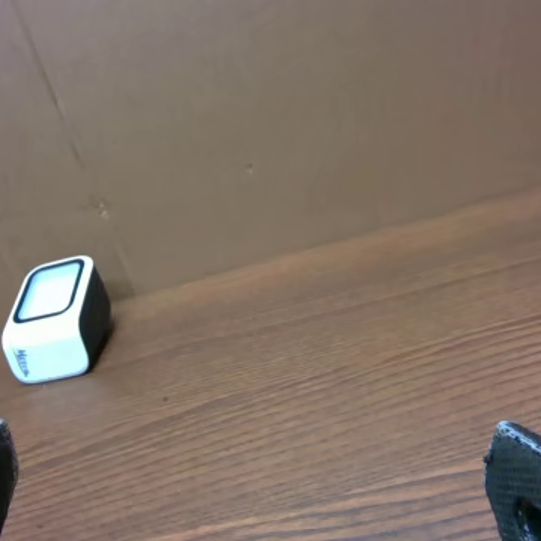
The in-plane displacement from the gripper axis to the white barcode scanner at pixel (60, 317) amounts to 19.4 centimeters to the left and 18.1 centimeters down.
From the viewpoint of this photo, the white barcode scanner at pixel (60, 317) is 49.7 centimeters away.
